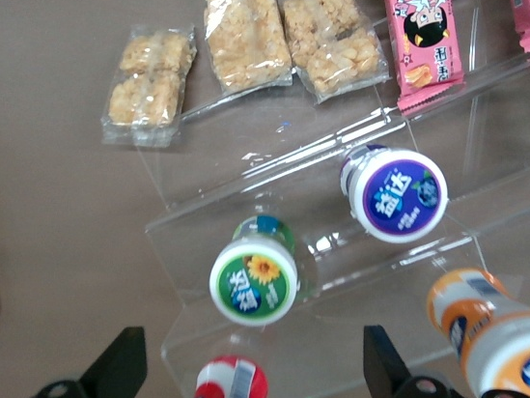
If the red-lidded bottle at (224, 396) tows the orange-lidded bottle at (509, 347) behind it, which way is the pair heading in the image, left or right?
left

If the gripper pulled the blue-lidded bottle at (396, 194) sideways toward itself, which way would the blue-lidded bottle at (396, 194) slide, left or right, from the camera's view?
left

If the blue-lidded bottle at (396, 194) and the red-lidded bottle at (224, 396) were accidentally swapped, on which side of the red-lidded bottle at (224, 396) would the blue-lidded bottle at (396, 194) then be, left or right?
left

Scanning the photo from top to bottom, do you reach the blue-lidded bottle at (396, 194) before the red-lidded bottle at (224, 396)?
yes

